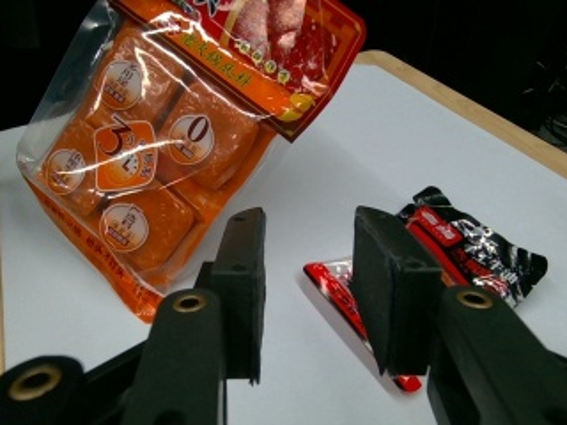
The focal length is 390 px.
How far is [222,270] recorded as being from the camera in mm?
75

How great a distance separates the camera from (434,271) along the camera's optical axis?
0.243 ft

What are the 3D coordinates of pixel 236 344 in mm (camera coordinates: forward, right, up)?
(75, -9, -26)

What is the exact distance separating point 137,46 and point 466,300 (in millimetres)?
276

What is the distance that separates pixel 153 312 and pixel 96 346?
0.139ft

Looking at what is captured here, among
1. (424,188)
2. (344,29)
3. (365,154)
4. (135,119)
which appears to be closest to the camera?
(344,29)

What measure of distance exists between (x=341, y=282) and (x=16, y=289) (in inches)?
9.76

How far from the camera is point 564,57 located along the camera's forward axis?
1.52 m

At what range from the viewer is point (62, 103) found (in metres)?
0.28

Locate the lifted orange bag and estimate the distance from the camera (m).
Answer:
[160,133], 0.268 m

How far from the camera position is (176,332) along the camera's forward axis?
0.06 metres

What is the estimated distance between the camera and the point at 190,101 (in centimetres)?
26.4

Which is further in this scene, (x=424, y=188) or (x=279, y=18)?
(x=424, y=188)

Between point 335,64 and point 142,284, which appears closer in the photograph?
point 335,64

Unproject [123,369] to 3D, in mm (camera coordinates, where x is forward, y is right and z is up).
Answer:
(64, -27, -26)

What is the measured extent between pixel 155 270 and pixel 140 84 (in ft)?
0.43

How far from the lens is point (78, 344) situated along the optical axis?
0.857 ft

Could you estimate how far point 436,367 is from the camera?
7.3 cm
